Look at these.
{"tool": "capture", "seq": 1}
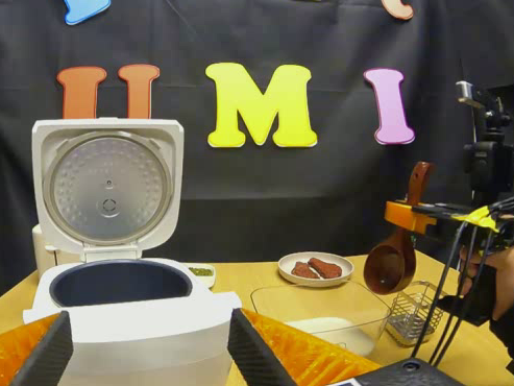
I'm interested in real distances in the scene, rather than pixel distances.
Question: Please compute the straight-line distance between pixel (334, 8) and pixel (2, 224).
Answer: approximately 1325 millimetres

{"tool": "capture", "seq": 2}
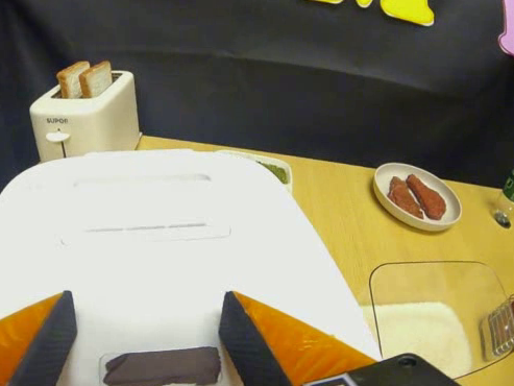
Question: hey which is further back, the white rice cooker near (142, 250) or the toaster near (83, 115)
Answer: the toaster

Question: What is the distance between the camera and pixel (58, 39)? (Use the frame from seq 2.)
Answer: approximately 521 millimetres

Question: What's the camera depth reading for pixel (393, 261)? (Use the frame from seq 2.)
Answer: approximately 437 millimetres

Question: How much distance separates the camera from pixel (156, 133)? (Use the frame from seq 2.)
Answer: approximately 684 millimetres

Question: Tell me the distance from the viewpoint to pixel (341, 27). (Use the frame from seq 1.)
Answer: approximately 960 millimetres

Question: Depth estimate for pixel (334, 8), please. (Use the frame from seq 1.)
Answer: approximately 948 millimetres

